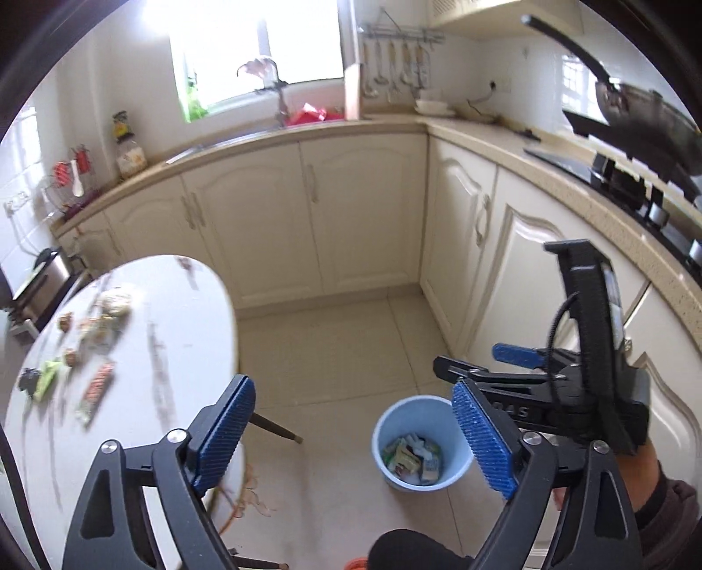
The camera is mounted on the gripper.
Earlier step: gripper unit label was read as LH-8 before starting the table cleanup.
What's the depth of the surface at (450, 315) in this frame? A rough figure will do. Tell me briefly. Roughly 91 cm.
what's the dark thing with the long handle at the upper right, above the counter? It's a frying pan.
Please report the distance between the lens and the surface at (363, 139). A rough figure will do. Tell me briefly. Its depth is about 77 cm.
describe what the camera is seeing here A kitchen with cream cabinets and a stone-look counter, a white table with small bits of litter on it, a light blue bucket with trash on the floor, and a second black gripper held by a person on the right.
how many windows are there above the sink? Just one
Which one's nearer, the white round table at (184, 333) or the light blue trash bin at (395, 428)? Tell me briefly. That would be the white round table.
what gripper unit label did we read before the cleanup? LH-8
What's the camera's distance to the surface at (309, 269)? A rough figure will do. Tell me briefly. Its depth is about 110 cm.
